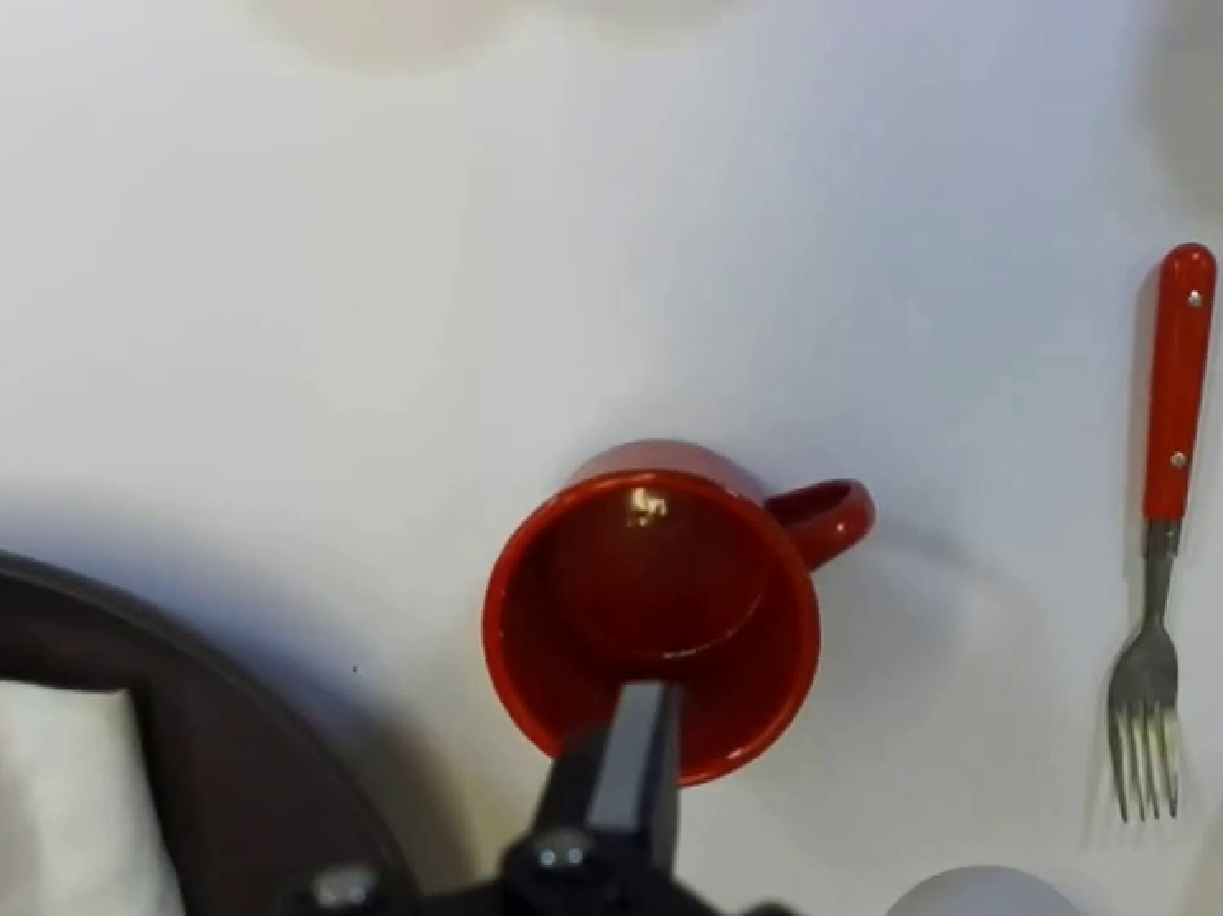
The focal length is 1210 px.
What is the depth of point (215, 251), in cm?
36.9
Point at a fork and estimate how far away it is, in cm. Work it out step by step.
Position in the image: (1144, 669)
Edges: (1138, 820), (1177, 248)
Size in the image = √((1177 − 1138)² + (820 − 248)²) = 573 px
Actual size ≈ 20.2 cm
Distance = focal length × actual size / size in the image = 1210 × 20.2 / 573 = 42.7 cm
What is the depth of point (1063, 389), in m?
0.39
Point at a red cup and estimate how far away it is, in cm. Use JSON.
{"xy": [653, 565], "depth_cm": 40.0}
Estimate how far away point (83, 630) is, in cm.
39.7
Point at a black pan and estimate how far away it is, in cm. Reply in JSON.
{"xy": [266, 813], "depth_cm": 42.3}
